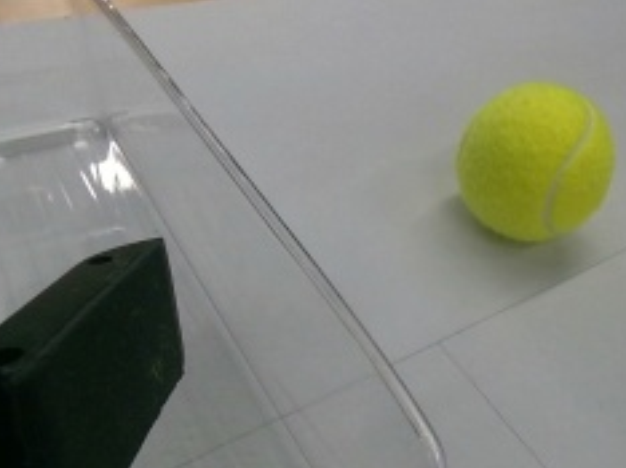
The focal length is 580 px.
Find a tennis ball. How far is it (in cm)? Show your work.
Pixel: (536, 159)
Endpoints: (510, 237), (561, 85)
Apparent span = sqrt((561 - 510)**2 + (237 - 85)**2) = 160 px
Real span ~ 6.3 cm
Depth = focal length * real span / apparent span = 580 * 6.3 / 160 = 22.8 cm
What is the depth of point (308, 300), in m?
0.136
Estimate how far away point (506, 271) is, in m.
0.251
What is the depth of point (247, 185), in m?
0.144
